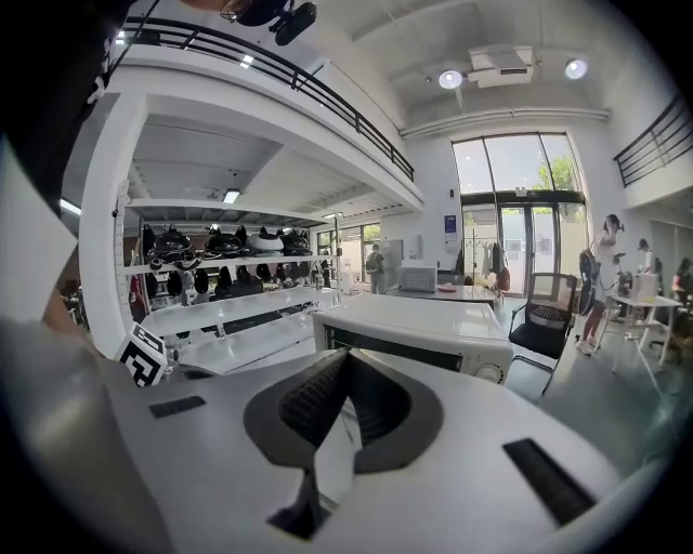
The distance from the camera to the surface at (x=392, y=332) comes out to 0.29 m.
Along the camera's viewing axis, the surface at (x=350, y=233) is 6.20 m out.
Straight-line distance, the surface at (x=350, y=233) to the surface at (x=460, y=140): 4.84 m.
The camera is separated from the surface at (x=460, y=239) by 3.77 m.
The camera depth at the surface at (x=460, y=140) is 3.46 m.
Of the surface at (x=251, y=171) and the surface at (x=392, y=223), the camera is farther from the surface at (x=392, y=223).
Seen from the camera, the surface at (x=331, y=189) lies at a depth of 3.52 m.
